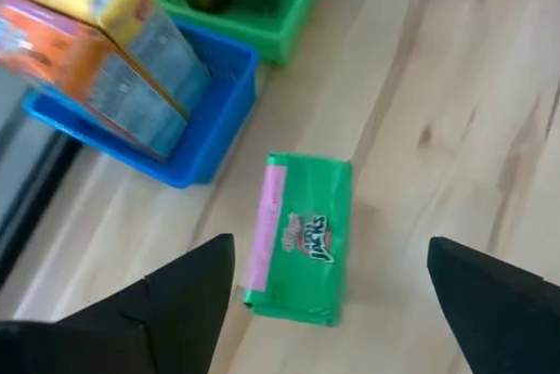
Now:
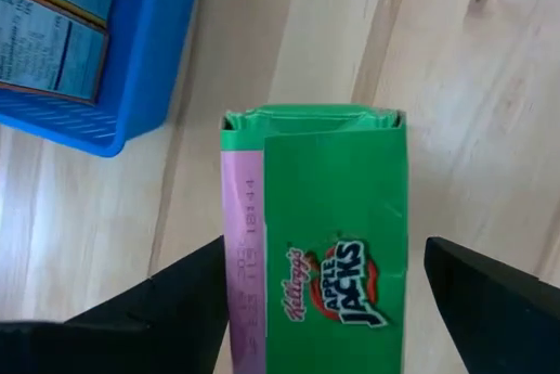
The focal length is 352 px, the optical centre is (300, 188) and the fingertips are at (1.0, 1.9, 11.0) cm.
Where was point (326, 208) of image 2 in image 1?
[308, 196]
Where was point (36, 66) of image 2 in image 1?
[149, 131]
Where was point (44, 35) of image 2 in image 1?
[160, 115]
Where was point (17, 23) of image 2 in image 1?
[151, 106]
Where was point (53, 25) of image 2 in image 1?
[166, 111]
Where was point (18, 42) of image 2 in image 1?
[148, 116]
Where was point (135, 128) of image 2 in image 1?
[198, 175]
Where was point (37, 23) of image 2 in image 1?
[159, 108]
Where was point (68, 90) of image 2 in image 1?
[158, 149]
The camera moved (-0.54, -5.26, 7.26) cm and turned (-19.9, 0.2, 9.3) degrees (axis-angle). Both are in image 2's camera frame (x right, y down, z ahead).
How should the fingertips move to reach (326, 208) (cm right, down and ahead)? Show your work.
Match in image 1: (308, 196)
Lens distortion: small
With the camera's turn undone = (308, 196) rotated by (19.9, -0.2, -9.3) degrees = (298, 69)
Shift in y = 69 - 208 = -139 px
Pixels from centre = 69 - 188 = -119 px
Depth = (focal length * move down - pixels from centre * move ahead) / shift = (352 * (-5.26) - (-119) * 7.26) / (-139) = (-1851.52 - (-863.94)) / (-139) = -987.58 / (-139) = 7.1 cm
Right of the camera = (x - centre x) * depth / focal length = (326 - 300) * 7.1 / 352 = 0.5 cm
Down from the camera = (y - centre y) * depth / focal length = (208 - 188) * 7.1 / 352 = 0.4 cm
Offset = (right, down, depth) - fingertips = (0.5, 0.4, 7.1) - (1.0, 1.9, 11.0) = (-0.5, -1.5, -3.9) cm
Between the fingers? no
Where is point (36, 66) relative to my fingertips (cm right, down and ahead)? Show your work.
Match in image 1: (149, 131)
Lens distortion: small
With the camera's turn undone = (149, 131) rotated by (19.9, -0.2, -9.3) degrees = (111, 23)
Shift in x = 111 - 36 = 75 px
Pixels from centre = 111 - 300 = -189 px
Depth = (focal length * move right - pixels from centre * move ahead) / shift = (352 * (-0.54) - (-189) * 7.26) / 75 = (-190.08 - (-1372.14)) / 75 = 1182.06 / 75 = 15.8 cm
Right of the camera: about -12.1 cm
Down from the camera: about -5.5 cm
Offset = (right, down, depth) - fingertips = (-12.1, -5.5, 15.8) - (1.0, 1.9, 11.0) = (-13.1, -7.4, 4.8) cm
Between the fingers? no
